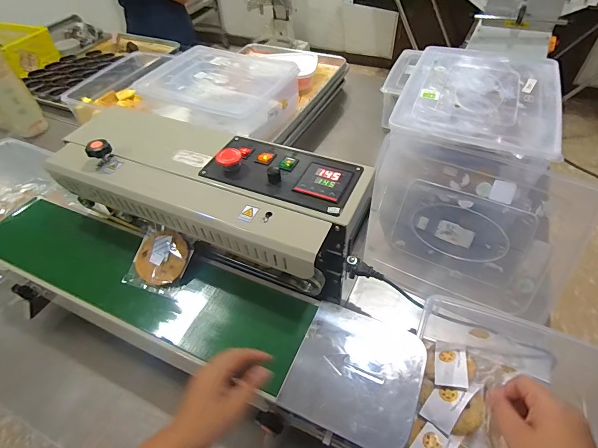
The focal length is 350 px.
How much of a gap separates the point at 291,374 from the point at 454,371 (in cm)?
26.6

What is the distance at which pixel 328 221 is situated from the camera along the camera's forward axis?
0.47m

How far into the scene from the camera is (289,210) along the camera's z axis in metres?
0.49

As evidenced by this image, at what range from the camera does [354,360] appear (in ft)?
1.49

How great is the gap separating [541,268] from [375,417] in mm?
387

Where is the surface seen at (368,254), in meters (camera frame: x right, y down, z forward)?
(0.142, 0.062, 0.712)

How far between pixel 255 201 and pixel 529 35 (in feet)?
6.01

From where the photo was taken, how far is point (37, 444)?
1167 millimetres

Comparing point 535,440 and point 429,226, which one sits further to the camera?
point 429,226

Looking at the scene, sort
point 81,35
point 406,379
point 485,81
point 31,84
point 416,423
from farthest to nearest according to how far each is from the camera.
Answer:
1. point 81,35
2. point 31,84
3. point 485,81
4. point 416,423
5. point 406,379

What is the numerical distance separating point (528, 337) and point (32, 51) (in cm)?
182.0

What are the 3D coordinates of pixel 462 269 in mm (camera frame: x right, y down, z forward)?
(297, 83, 637)

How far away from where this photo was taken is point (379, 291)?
2.291 ft

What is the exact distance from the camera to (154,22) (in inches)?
64.31

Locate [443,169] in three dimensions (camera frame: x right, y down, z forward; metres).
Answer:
(0.257, -0.098, 0.624)

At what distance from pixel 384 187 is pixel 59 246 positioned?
0.63 meters

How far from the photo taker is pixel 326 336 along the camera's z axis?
0.48 m

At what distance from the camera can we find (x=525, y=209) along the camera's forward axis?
1.919 ft

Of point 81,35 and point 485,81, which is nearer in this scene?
point 485,81

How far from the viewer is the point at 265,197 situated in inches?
19.85

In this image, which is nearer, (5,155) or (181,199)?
(181,199)

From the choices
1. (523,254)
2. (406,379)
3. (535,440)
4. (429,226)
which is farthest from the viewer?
(429,226)

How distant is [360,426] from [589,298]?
1605 millimetres
